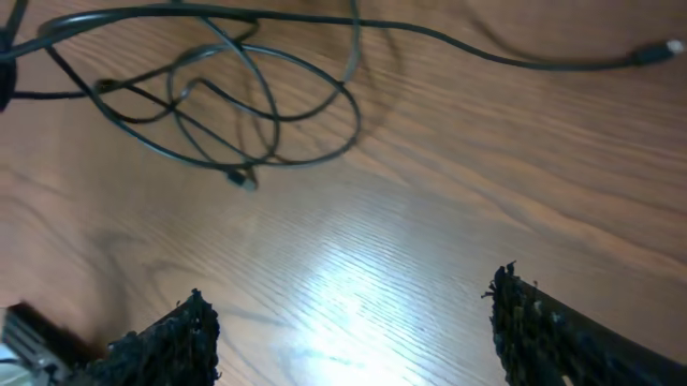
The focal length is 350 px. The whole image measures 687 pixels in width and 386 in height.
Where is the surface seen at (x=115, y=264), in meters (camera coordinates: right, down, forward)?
(-0.301, 0.098, 0.463)

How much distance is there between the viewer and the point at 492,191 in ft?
0.947

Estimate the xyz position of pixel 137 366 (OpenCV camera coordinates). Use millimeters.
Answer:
(-38, 33, 64)

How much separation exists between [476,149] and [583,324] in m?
0.243

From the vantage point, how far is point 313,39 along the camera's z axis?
0.342 m

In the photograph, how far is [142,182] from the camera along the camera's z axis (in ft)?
1.435

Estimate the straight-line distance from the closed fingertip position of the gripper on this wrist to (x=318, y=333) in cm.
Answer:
28.3

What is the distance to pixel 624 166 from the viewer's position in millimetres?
255

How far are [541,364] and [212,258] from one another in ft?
1.273

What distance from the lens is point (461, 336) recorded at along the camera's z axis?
0.302m

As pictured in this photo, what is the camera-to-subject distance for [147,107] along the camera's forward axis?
0.428 metres

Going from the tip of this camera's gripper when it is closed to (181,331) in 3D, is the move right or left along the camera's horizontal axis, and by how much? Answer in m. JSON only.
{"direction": "left", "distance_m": 0.037}

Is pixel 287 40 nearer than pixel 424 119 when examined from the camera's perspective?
No

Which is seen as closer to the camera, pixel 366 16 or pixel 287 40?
pixel 366 16

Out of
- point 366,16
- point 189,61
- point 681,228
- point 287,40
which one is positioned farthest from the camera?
point 189,61

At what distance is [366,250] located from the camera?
1.087ft

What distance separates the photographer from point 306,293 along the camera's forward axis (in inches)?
14.06

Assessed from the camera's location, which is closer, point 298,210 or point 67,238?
point 298,210

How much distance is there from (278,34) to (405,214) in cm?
22.3

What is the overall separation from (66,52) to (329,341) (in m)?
0.525

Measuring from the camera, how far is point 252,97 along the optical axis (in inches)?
14.61

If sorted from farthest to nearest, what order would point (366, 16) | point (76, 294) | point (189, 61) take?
1. point (76, 294)
2. point (189, 61)
3. point (366, 16)

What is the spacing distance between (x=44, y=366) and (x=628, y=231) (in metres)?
0.693

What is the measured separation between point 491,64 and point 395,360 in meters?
0.276

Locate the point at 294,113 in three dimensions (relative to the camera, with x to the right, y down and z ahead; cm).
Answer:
(-4.6, -7.9, 35.3)

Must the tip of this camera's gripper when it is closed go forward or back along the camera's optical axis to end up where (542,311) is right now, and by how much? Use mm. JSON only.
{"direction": "back", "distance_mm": 21}

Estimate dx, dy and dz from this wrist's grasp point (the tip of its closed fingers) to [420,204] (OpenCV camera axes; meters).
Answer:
(0.072, -0.023, 0.216)
